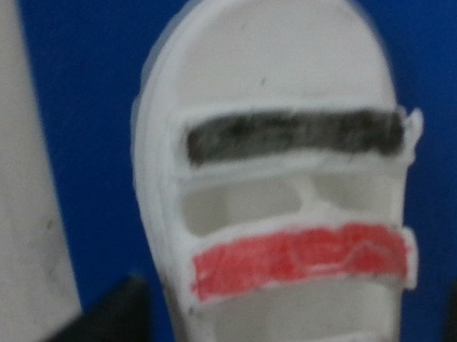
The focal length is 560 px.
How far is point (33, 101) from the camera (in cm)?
12.8
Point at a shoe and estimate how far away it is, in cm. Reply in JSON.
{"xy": [277, 75], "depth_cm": 11.8}
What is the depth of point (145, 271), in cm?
14.1
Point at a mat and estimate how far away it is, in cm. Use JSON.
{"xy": [79, 100], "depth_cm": 12.9}
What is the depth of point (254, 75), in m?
0.117
